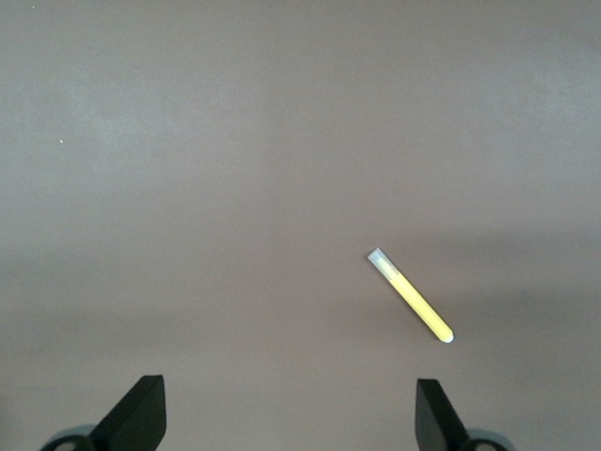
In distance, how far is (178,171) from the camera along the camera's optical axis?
459 mm

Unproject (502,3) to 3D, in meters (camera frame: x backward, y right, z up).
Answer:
(-0.421, 0.204, 0.224)

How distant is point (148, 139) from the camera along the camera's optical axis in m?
0.456

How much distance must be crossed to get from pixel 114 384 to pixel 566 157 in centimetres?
55.9

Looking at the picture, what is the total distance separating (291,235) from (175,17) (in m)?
0.251

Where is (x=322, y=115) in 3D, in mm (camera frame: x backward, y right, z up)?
(-444, 23, 114)

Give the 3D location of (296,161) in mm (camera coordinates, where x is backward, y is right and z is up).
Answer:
(-452, -4, 67)

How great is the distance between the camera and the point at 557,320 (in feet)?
1.511

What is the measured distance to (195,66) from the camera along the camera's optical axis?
1.457 feet

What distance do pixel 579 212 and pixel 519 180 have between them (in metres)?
0.076

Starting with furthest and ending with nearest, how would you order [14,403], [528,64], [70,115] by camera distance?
[14,403]
[70,115]
[528,64]

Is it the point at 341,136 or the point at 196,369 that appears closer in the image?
the point at 341,136

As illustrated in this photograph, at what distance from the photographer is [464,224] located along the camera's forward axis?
452 millimetres

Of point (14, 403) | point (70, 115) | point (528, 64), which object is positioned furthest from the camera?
point (14, 403)

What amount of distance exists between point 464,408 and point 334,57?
0.416 metres

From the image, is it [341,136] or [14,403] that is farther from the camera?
[14,403]

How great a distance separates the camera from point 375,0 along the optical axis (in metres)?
0.427

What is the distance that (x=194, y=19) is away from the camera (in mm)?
438

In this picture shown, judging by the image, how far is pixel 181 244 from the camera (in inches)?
18.46

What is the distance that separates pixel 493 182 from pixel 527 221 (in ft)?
0.189

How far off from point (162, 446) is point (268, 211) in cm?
30.5

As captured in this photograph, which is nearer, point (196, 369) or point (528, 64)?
point (528, 64)

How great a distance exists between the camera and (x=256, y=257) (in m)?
0.467
